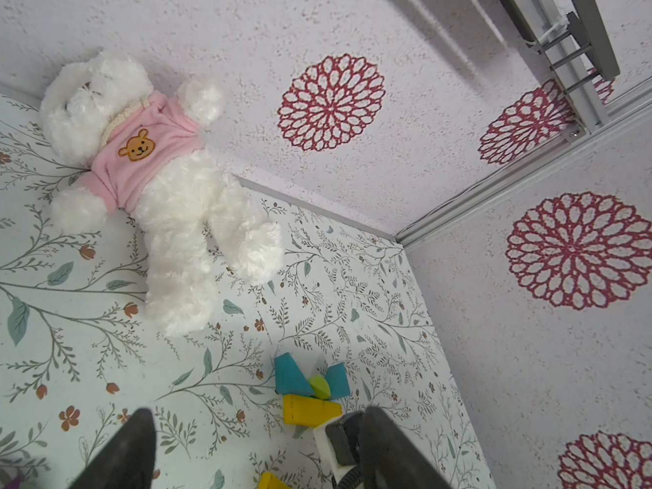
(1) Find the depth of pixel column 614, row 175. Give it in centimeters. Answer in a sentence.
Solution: The distance between the camera and pixel column 614, row 175 comes out to 68.6 cm.
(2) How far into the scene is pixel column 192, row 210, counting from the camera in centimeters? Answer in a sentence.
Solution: Along the camera's viewing axis, pixel column 192, row 210 is 34.0 cm out.
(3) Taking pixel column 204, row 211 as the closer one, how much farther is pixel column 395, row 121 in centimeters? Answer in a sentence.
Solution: From the camera, pixel column 395, row 121 is more distant than pixel column 204, row 211 by 22.4 cm.
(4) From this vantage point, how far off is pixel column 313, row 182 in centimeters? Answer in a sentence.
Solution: Pixel column 313, row 182 is at a depth of 64.5 cm.
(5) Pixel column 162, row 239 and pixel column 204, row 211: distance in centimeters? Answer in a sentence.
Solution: The Euclidean distance from pixel column 162, row 239 to pixel column 204, row 211 measures 5.7 cm.
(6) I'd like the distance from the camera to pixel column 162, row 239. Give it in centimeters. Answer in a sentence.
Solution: Relative to the camera, pixel column 162, row 239 sits at a depth of 31.6 cm.
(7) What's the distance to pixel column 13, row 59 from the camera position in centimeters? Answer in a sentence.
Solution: Along the camera's viewing axis, pixel column 13, row 59 is 31.4 cm out.
